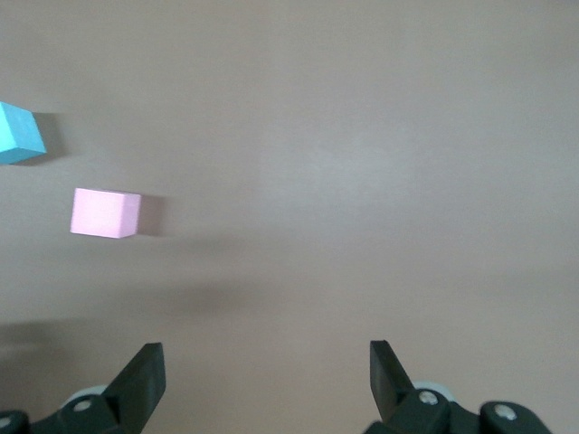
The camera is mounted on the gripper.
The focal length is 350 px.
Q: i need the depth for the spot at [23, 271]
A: roughly 20.0in
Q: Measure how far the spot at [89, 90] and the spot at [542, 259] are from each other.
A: roughly 28.5in
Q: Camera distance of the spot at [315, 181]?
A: roughly 20.4in
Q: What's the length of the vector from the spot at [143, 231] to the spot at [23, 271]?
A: roughly 7.3in
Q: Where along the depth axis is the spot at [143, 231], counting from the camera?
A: roughly 20.1in
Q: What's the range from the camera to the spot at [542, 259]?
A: roughly 21.1in
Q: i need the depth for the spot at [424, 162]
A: roughly 20.6in
